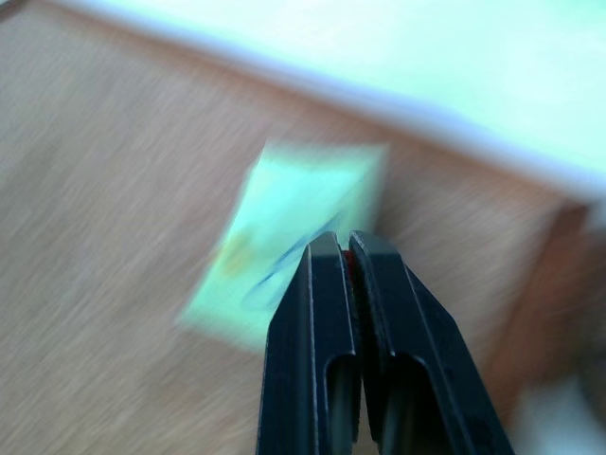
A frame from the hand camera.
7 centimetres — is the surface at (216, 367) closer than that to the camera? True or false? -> False.
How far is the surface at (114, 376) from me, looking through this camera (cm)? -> 12.7 centimetres.
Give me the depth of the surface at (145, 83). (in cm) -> 21.2 centimetres.
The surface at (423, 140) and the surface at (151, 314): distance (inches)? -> 5.2 inches.
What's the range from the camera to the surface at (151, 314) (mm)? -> 137 millimetres.
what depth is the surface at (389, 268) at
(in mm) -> 73 millimetres.
